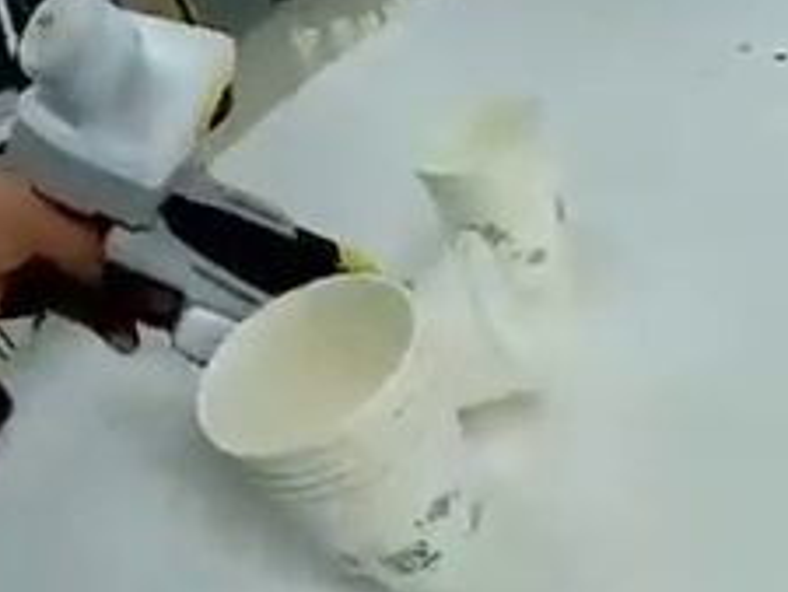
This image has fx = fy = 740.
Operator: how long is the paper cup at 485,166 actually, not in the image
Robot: 3.2 in
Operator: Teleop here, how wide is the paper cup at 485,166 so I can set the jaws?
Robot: 2.3 in
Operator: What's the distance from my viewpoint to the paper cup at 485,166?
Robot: 12.6 in
